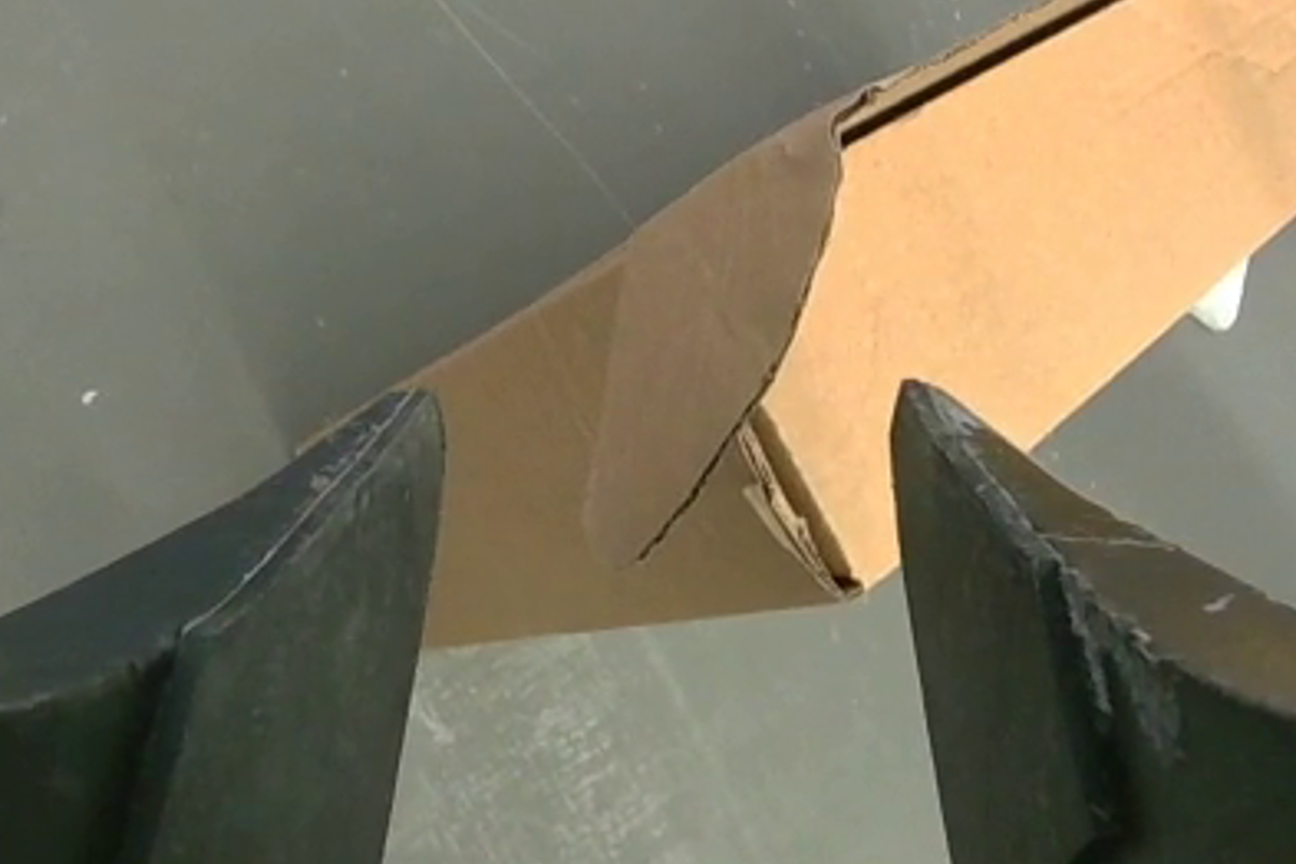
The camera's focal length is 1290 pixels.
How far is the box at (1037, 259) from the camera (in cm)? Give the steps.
True size: about 6.5 cm
Opposite edges: (909, 71), (1114, 371)
Size in pixels = sqrt((1114 - 909)^2 + (371 - 71)^2) = 363 px
Depth = focal length * true size / size in pixels = 1290 * 6.5 / 363 = 23.1 cm
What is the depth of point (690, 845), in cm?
35.3
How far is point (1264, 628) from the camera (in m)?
0.080
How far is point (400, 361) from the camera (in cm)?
36.5
